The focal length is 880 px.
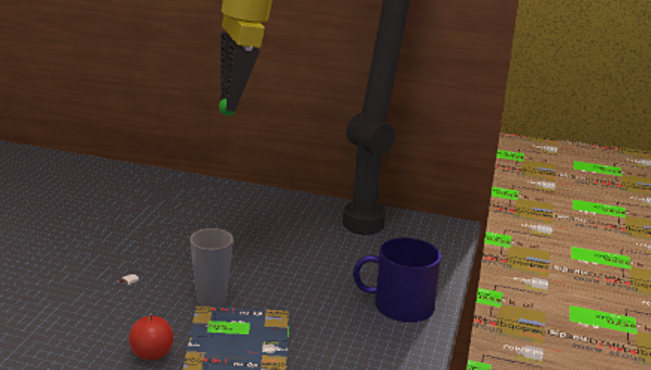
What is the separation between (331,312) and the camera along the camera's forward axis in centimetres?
135.6

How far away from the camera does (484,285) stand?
2.62 m

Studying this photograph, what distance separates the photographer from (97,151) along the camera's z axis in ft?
5.95

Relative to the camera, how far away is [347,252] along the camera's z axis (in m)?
1.52

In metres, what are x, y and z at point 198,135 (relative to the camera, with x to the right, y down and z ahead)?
(-0.252, -0.099, 1.734)

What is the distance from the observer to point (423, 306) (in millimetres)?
1341

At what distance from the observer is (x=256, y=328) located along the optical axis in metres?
1.29

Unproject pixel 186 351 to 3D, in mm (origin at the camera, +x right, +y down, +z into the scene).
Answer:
(-194, 232, 1228)

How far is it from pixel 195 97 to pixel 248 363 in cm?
65.6

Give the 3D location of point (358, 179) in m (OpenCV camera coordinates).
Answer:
(0.057, -0.009, 1.558)

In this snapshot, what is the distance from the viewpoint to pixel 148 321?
120.5cm

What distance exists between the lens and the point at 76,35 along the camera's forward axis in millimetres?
1714

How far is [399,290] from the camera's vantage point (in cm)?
132.5
